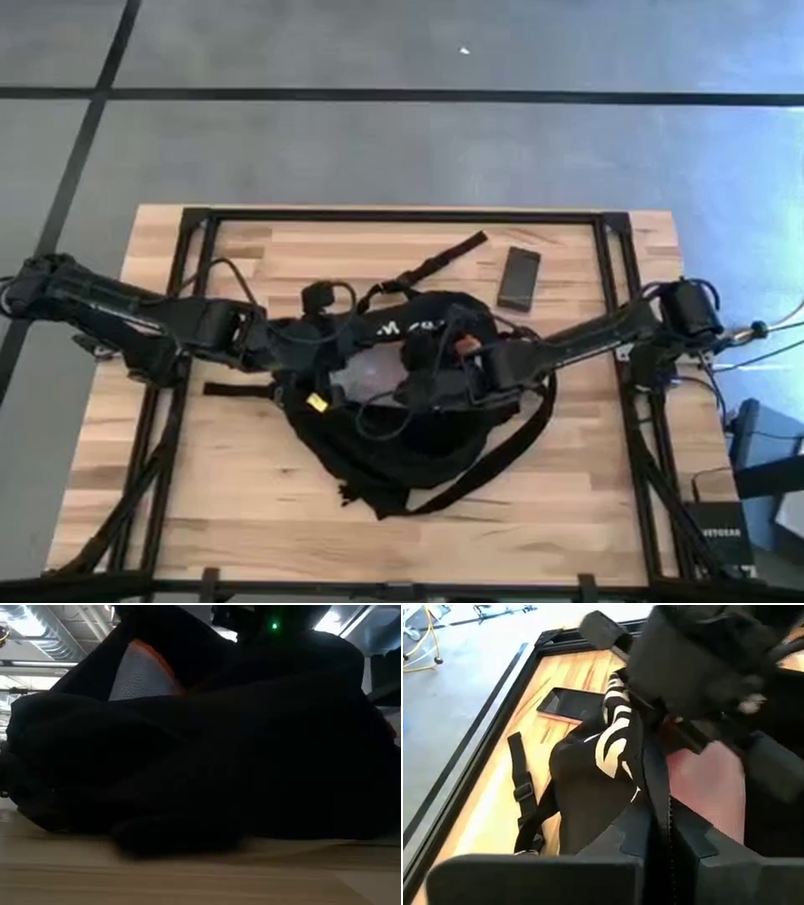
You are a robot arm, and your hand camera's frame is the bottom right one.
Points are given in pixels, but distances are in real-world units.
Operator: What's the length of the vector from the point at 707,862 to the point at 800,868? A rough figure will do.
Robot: 23 millimeters
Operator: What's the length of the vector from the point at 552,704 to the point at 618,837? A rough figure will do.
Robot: 528 millimeters
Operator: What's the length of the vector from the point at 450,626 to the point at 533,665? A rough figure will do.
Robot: 3633 millimeters
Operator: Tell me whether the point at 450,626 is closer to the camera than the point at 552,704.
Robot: nope
